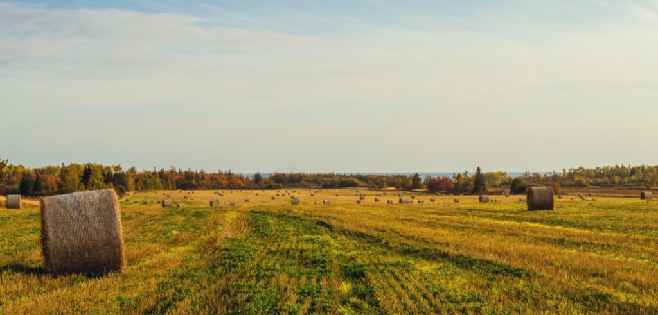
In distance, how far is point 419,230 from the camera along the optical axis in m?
27.8

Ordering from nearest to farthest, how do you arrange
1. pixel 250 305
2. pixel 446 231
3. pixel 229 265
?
pixel 250 305 → pixel 229 265 → pixel 446 231

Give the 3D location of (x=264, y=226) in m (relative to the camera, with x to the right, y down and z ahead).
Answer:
(-3.85, 4.10, 32.03)

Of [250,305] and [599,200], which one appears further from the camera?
[599,200]

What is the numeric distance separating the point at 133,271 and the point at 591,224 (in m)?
25.8

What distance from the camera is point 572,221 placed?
33.2m

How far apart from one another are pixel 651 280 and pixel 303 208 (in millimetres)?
39310

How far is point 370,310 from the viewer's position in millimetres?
11492

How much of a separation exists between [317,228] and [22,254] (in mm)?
15278

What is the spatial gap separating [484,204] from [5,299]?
53743mm

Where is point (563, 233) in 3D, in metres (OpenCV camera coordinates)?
(11.46, 3.71, 26.31)

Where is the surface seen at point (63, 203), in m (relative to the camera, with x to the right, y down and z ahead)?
(-8.15, 1.40, 16.48)

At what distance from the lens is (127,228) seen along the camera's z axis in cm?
3309

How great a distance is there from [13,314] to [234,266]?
261 inches

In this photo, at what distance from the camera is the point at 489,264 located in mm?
16781

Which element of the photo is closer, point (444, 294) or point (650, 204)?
point (444, 294)

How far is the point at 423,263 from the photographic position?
17.1m

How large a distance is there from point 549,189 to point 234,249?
34541mm

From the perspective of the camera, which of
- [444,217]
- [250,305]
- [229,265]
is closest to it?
[250,305]

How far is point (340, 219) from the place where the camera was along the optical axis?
3600cm

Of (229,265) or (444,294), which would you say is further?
(229,265)

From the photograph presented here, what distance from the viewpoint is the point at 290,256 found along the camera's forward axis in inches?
752

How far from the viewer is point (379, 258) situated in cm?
1805
